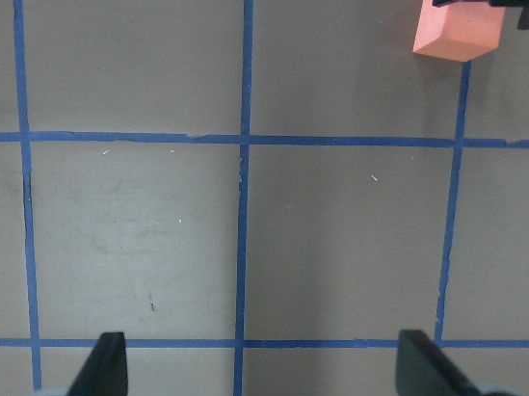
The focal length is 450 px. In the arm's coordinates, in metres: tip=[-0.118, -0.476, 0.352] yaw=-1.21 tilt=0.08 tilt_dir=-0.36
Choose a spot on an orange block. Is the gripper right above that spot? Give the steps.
Orange block: pixel (462, 31)
Going straight down, the gripper lands at: (230, 217)
Gap right in the image ≈ 0.222 m
Gap up in the image ≈ 0.183 m
Image right, in the arm's axes = (cos(yaw), sin(yaw)) = (cos(-1.21), sin(-1.21)) = (0.353, -0.936)
Image up, in the arm's axes = (-sin(yaw), cos(yaw)) = (0.936, 0.353)
Move = gap right × image right + gap up × image up = 0.222 × (0.353, -0.936) + 0.183 × (0.936, 0.353) = (0.250, -0.143) m
Target = tip + move = (-0.118, -0.476) + (0.250, -0.143) = (0.132, -0.619) m
Distance to move = √(0.250² + (-0.143)²) = 0.288 m
Lined up (within 0.02 m)? 0.288 ≥ 0.02, so no
